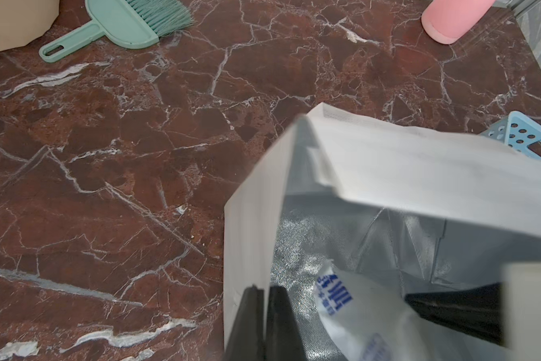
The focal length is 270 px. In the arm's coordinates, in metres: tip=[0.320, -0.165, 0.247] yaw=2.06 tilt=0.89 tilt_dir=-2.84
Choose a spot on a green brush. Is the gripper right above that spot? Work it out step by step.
Green brush: pixel (134, 10)
Where the gripper would land: (219, 278)
Gap right in the image ≈ -0.144 m
Gap up in the image ≈ 0.332 m
Image right, in the arm's axes = (cos(yaw), sin(yaw)) = (cos(2.06), sin(2.06)) = (-0.470, 0.883)
Image up, in the arm's axes = (-sin(yaw), cos(yaw)) = (-0.883, -0.470)
Move = gap right · image right + gap up · image up = -0.144 · (-0.470, 0.883) + 0.332 · (-0.883, -0.470) = (-0.225, -0.283) m
Target = tip + move = (0.320, -0.165) + (-0.225, -0.283) = (0.095, -0.448) m
Length of the move = √((-0.225)² + (-0.283)²) = 0.362 m
Lined up (within 0.02 m)? 0.362 ≥ 0.02, so no
